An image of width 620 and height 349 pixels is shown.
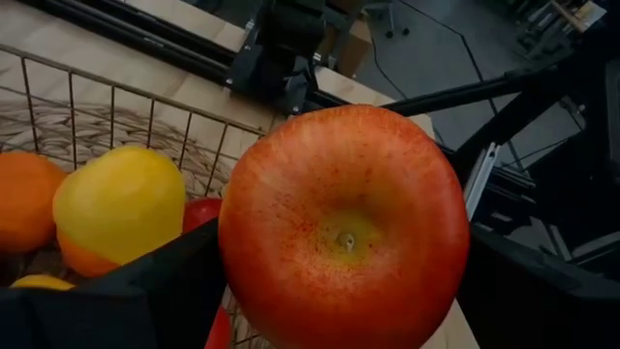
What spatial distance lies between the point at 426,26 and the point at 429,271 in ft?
15.279

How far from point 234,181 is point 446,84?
3.504 meters

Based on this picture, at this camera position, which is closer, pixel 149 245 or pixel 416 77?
pixel 149 245

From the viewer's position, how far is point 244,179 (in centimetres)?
8.5

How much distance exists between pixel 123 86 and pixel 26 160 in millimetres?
87

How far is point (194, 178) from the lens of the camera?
0.360 meters

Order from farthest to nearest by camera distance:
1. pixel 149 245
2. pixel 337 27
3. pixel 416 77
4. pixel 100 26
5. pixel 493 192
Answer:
pixel 416 77, pixel 337 27, pixel 493 192, pixel 100 26, pixel 149 245

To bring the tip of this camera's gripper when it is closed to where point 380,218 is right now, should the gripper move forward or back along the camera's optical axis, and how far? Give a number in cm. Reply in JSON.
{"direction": "back", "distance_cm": 2.9}

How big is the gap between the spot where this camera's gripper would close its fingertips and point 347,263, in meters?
0.030

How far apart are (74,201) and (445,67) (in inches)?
151.89

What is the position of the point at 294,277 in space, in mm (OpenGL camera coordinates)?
(-5, -25, -79)

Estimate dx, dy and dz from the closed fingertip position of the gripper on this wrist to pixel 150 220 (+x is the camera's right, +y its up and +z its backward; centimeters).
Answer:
(-11.2, -0.8, -8.8)

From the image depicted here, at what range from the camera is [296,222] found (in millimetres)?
81

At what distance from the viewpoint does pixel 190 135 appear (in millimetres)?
401

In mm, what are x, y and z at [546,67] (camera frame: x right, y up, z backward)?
(316, 148, -417)

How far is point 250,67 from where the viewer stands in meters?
0.486

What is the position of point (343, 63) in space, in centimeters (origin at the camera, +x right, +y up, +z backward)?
(23.1, 84.0, -231.1)

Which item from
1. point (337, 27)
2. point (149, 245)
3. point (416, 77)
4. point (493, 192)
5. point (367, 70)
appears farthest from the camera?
point (416, 77)

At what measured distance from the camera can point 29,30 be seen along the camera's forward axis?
39.5 centimetres

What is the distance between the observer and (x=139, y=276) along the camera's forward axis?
0.063 meters

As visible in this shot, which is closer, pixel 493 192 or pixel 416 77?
pixel 493 192

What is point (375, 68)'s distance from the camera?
2.733 metres

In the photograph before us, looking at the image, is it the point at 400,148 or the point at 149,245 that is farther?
the point at 149,245

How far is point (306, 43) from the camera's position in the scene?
418 millimetres

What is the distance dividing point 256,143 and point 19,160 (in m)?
0.233

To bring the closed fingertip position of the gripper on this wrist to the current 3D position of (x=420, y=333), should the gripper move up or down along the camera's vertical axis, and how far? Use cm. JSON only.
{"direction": "down", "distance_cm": 2.0}

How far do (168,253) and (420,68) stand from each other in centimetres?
348.8
